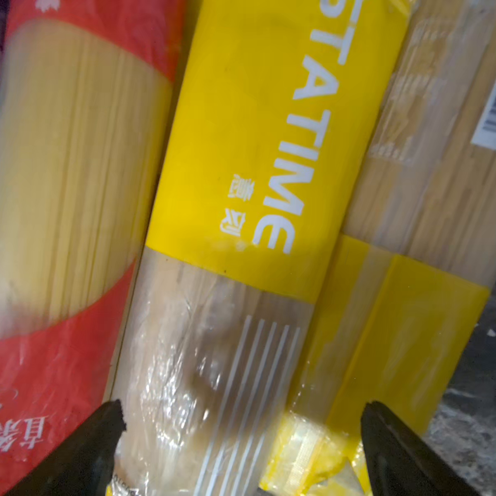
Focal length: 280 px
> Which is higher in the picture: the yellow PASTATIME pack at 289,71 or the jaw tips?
the yellow PASTATIME pack at 289,71
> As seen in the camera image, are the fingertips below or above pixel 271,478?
above
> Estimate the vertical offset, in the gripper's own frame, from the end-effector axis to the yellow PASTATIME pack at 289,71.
up: 0.099m
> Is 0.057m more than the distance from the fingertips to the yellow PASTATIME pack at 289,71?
no
